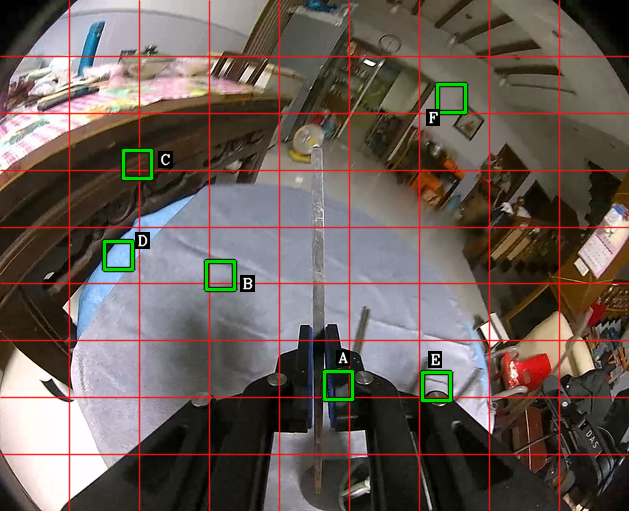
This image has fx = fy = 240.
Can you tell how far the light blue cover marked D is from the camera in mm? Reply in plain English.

277mm.

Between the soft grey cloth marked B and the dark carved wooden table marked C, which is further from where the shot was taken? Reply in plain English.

The soft grey cloth is the more distant one.

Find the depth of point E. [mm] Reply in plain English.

407mm from the camera.

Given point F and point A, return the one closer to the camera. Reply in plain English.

I'd say point A.

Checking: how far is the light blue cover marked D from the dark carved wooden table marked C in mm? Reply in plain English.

Close to 139mm.

